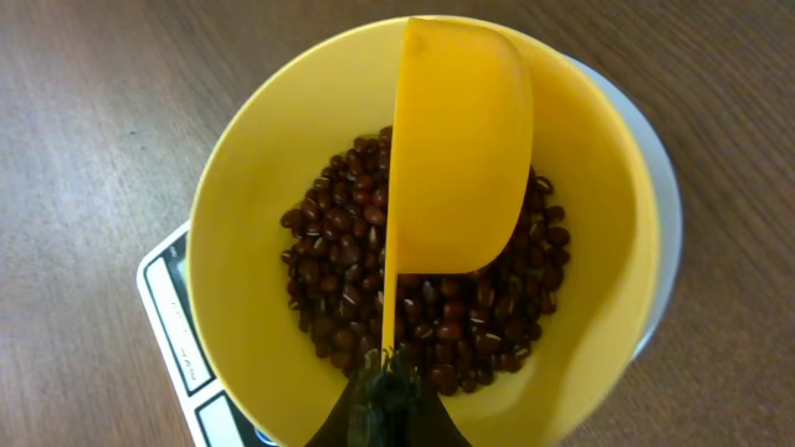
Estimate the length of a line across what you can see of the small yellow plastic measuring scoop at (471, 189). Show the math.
Physical span ≈ 3.3 cm
Edge pixels: (390, 183), (523, 193)
Span in the image = sqrt((523 - 390)^2 + (193 - 183)^2) = 133 px
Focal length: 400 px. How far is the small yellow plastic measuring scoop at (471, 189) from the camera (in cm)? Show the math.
Distance = focal length * physical span / span in the image = 400 * 3.3 / 133 = 9.9 cm
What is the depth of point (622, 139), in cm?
9.6
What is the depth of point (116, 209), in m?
0.23
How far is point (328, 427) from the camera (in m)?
0.06
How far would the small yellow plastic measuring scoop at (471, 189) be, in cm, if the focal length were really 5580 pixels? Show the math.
Distance = focal length * physical span / span in the image = 5580 * 3.3 / 133 = 138.5 cm
